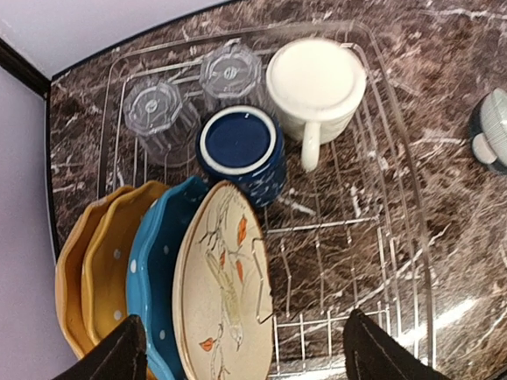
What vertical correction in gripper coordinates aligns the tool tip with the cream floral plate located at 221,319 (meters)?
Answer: Down 0.107m
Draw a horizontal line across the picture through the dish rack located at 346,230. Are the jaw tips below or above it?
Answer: Below
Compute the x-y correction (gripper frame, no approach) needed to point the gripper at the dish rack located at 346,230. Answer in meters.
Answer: Right 0.126m, down 0.118m
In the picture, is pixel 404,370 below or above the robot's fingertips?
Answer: Below
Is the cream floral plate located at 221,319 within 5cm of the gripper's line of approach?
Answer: No
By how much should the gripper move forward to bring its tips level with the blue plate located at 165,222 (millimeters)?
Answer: 104mm
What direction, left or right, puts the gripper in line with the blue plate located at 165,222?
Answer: Left
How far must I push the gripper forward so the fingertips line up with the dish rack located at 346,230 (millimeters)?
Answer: 222mm
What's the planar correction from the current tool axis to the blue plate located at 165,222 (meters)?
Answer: Left 0.053m, down 0.026m
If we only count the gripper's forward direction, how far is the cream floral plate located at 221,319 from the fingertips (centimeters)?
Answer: 8.8cm
